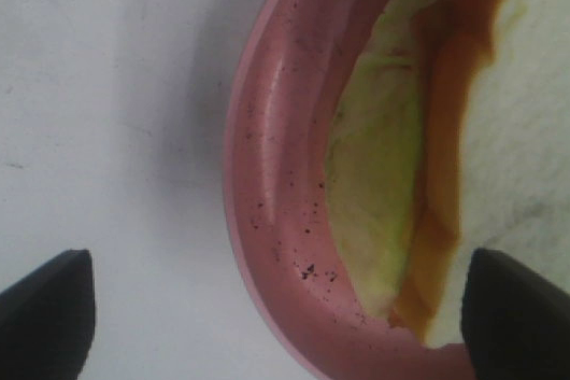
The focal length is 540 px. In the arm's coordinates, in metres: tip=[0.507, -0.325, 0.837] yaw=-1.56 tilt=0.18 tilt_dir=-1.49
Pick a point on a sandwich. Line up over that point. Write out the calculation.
Sandwich: pixel (551, 127)
Where the gripper would land: (242, 172)
Error right in the picture ≈ 0.088 m
Error up in the picture ≈ 0.023 m
Picture right, in the arm's axes = (cos(yaw), sin(yaw)) = (cos(-1.56), sin(-1.56)) = (0.011, -1.000)
Picture up, in the arm's axes = (-sin(yaw), cos(yaw)) = (1.000, 0.011)
Move = error right × picture right + error up × picture up = 0.088 × (0.011, -1.000) + 0.023 × (1.000, 0.011) = (0.024, -0.088) m
New position = tip + move = (0.507, -0.325) + (0.024, -0.088) = (0.531, -0.413) m
Length of the move = √(0.024² + (-0.088)²) = 0.091 m
Already lined up (within 0.02 m)? 0.091 ≥ 0.02, so no
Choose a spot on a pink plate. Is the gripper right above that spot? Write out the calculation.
Pink plate: pixel (266, 192)
Where the gripper would land: (242, 172)
Error right in the picture ≈ 0.010 m
Error up in the picture ≈ -0.012 m
Picture right, in the arm's axes = (cos(yaw), sin(yaw)) = (cos(-1.56), sin(-1.56)) = (0.011, -1.000)
Picture up, in the arm's axes = (-sin(yaw), cos(yaw)) = (1.000, 0.011)
Move = error right × picture right + error up × picture up = 0.010 × (0.011, -1.000) + (-0.012) × (1.000, 0.011) = (-0.012, -0.010) m
New position = tip + move = (0.507, -0.325) + (-0.012, -0.010) = (0.495, -0.335) m
Length of the move = √((-0.012)² + (-0.010)²) = 0.016 m
Lined up (within 0.02 m)? 0.016 < 0.02, so yes
